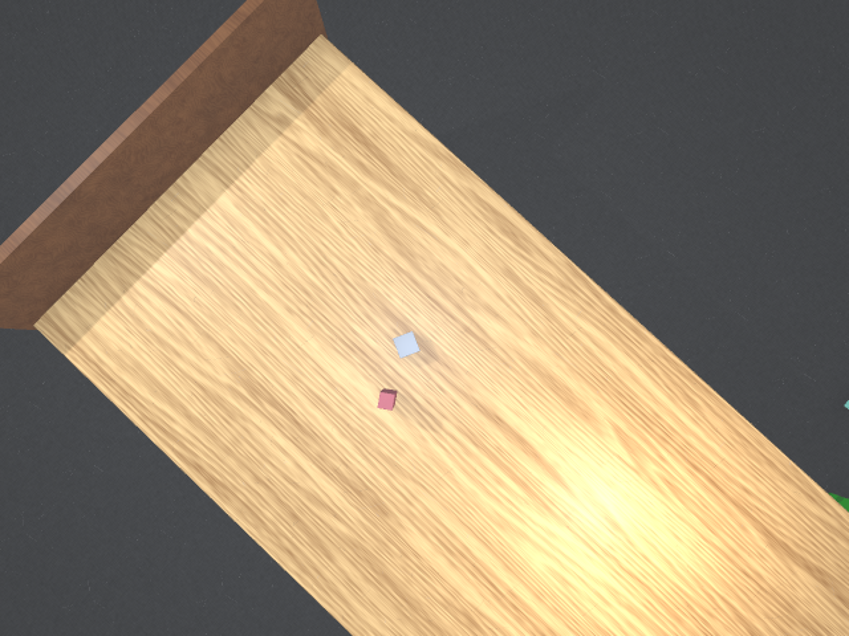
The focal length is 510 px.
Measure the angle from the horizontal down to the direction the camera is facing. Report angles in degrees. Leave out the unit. 86
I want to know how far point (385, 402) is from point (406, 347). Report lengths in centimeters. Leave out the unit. 10.9
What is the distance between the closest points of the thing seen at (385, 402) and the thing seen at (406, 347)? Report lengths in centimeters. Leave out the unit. 5.9
